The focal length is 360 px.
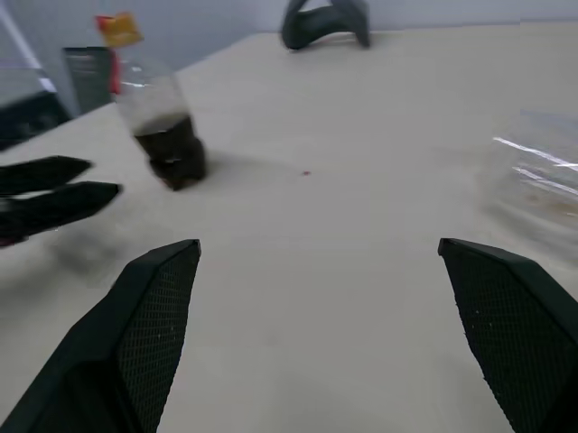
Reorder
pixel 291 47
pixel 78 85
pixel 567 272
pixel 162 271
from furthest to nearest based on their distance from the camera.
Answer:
1. pixel 78 85
2. pixel 291 47
3. pixel 567 272
4. pixel 162 271

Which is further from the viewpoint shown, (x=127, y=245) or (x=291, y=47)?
(x=291, y=47)

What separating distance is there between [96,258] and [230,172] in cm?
15.4

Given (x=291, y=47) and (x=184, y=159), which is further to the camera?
(x=291, y=47)

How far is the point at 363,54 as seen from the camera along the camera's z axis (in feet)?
1.920

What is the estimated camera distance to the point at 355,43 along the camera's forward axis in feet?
2.087

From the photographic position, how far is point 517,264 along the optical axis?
7.4 cm

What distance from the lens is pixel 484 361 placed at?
0.080 m

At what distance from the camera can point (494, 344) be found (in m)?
0.077

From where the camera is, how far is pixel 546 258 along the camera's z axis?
216 millimetres

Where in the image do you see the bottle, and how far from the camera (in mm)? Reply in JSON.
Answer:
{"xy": [163, 126], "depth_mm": 330}

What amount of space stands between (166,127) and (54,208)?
0.396ft

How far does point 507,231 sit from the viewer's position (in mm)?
237

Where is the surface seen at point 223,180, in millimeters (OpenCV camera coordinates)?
(-61, -37, 372)

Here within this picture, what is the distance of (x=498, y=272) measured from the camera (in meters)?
0.076

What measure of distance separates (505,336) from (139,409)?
7.3 cm

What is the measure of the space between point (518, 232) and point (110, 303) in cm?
25.5

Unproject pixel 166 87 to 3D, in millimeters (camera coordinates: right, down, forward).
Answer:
(-105, -119, 325)
